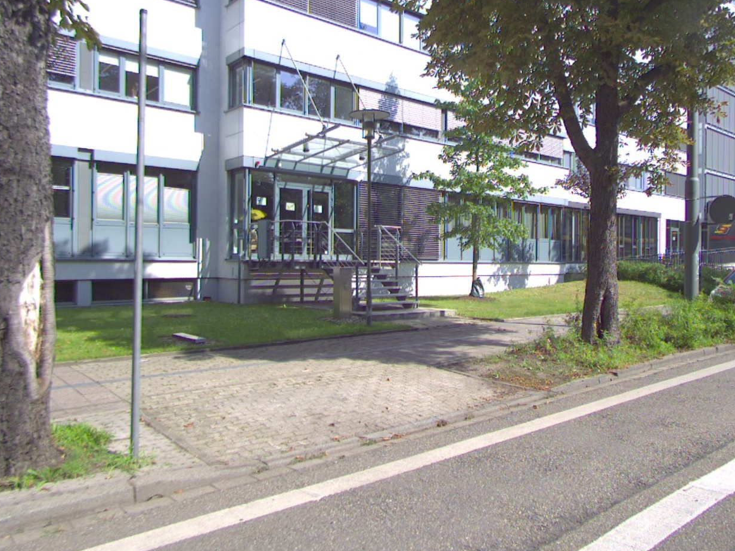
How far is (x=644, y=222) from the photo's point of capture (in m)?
35.7

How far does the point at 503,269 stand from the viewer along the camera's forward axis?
24.5m

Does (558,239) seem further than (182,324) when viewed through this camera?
Yes

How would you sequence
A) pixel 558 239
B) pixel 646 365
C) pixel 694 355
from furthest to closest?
pixel 558 239 → pixel 694 355 → pixel 646 365

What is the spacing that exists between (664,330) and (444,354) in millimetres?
3806

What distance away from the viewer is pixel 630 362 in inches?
338

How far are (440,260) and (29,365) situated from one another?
52.3ft

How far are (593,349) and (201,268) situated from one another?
1232 cm

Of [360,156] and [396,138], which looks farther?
[396,138]

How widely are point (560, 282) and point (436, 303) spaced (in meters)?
8.95

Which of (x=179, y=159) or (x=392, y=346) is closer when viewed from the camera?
(x=392, y=346)

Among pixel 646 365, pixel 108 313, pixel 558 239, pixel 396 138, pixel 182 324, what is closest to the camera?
pixel 646 365

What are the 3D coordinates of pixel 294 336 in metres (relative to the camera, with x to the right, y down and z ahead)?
(-1.31, 1.04, 10.68)

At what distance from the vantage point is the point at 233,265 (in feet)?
57.2

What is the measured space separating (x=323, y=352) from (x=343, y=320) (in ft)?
11.7

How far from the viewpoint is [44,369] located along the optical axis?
7618mm

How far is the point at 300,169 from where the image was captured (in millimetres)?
17942

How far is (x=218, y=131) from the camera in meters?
18.1

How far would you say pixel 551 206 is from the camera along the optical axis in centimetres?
2676

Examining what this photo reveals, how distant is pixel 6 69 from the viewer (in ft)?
13.0

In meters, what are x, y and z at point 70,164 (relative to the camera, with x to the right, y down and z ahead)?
(-7.83, -2.82, 15.63)

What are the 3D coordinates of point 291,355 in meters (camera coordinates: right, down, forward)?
(-1.14, 1.15, 8.89)

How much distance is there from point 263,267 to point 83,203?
5051 mm
